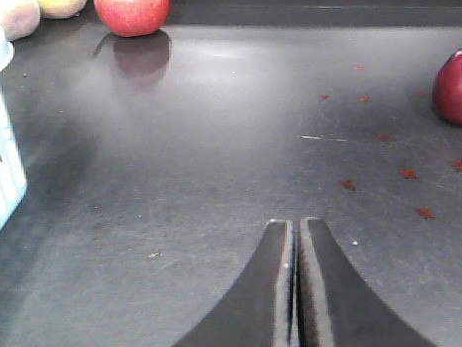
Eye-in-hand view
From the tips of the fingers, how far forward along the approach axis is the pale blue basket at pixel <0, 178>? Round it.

26 centimetres

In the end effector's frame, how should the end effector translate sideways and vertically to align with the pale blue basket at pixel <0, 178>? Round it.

Left by 23 centimetres / down by 10 centimetres

